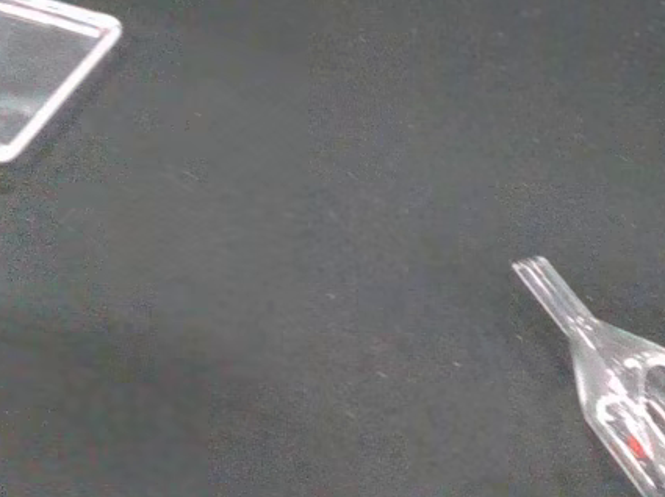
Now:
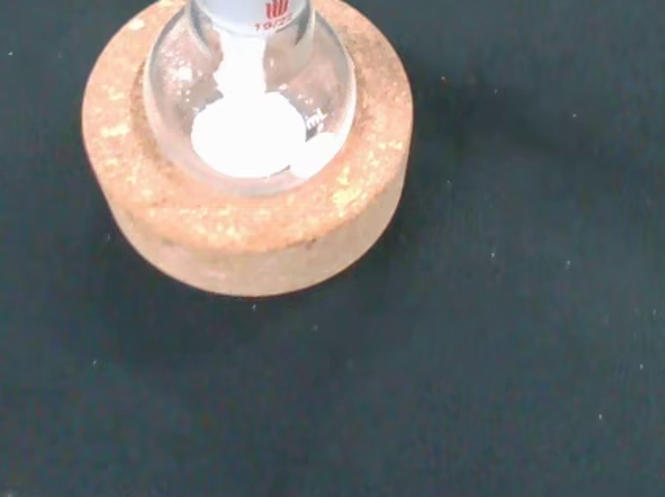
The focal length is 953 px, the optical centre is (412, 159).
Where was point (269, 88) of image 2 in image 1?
out of view
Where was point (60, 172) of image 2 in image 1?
out of view
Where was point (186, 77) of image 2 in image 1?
out of view
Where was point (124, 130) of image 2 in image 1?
out of view
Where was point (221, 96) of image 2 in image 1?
out of view
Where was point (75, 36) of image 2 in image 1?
out of view
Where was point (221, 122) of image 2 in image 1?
out of view
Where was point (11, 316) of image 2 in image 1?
out of view
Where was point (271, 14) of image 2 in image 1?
out of view
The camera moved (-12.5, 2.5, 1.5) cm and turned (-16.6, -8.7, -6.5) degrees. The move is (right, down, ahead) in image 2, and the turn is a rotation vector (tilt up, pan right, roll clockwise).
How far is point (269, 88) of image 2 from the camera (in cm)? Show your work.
In image 1: out of view, so can't triangulate
Estimated depth ≈ 21.4 cm
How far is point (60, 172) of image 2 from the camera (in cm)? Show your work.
In image 1: out of view, so can't triangulate
Estimated depth ≈ 25.2 cm
